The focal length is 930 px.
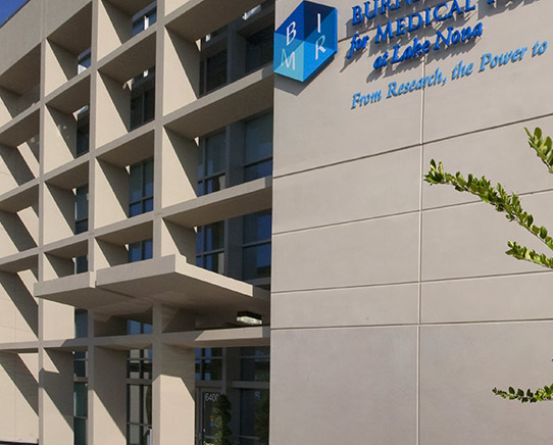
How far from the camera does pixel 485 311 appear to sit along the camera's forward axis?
15202mm

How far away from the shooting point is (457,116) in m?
15.9

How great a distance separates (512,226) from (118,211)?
1719 cm

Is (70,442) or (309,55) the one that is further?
(70,442)

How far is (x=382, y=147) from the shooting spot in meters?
17.4

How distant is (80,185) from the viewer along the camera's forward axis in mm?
33321

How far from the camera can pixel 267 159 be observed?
25829 mm

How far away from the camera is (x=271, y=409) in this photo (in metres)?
19.7

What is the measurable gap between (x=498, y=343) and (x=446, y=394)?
4.73 ft

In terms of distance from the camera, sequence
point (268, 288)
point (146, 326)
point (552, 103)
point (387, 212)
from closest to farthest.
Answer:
1. point (552, 103)
2. point (387, 212)
3. point (268, 288)
4. point (146, 326)

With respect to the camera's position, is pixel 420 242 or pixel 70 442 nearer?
pixel 420 242

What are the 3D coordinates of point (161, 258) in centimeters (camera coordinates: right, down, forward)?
(-262, 81, 2163)

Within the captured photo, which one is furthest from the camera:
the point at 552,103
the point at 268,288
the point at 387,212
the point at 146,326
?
the point at 146,326

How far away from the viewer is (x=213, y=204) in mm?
22407

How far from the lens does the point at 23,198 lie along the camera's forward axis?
36336mm

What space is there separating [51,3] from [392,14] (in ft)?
62.4

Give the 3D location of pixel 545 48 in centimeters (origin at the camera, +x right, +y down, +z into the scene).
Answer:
(434, -280, 1458)

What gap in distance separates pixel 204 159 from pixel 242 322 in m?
6.13

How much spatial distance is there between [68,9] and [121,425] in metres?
13.8

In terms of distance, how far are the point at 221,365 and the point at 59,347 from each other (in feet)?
25.2

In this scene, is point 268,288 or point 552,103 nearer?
point 552,103

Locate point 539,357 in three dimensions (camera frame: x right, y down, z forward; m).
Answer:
(4.03, 2.06, 14.28)

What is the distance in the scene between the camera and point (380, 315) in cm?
1718
